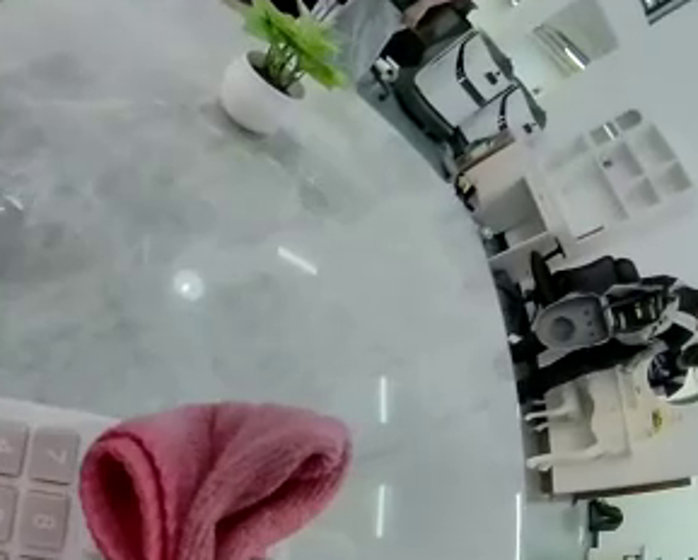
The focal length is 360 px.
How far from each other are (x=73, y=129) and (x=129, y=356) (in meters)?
0.14

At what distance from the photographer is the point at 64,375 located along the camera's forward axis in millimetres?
107

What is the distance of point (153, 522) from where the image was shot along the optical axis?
59mm

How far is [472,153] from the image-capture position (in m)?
3.65

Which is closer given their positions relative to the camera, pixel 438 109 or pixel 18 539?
pixel 18 539

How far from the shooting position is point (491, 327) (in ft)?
1.65

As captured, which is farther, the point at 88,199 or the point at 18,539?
the point at 88,199

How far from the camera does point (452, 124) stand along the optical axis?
359.0 cm

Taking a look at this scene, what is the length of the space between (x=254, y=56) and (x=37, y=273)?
22.1 cm

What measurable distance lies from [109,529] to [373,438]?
0.19 metres

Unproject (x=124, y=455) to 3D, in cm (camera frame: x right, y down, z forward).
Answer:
(-4.9, 3.9, 6.4)

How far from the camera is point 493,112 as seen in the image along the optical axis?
11.650 feet

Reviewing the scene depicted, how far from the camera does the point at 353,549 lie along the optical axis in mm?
182

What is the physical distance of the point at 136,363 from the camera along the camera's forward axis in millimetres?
134

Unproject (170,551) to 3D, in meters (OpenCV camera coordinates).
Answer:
(-0.035, 0.059, 0.057)

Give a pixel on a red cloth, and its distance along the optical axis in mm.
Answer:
[192, 546], 61 mm

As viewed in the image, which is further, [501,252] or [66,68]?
[501,252]
